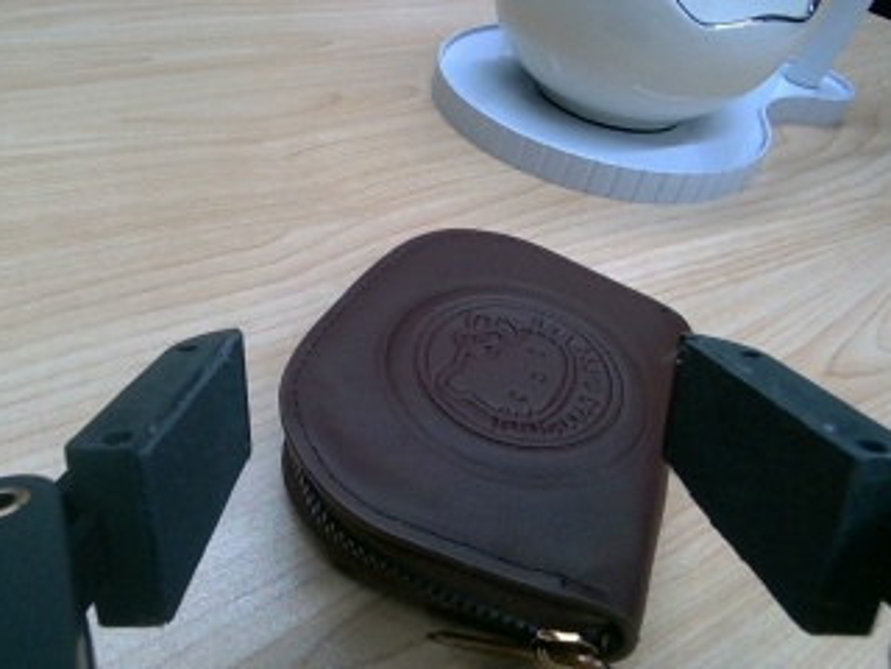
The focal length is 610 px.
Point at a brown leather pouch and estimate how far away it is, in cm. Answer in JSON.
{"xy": [477, 377], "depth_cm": 14.0}
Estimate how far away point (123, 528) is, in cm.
6.6
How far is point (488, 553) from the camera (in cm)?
11.0
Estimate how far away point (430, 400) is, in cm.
13.3
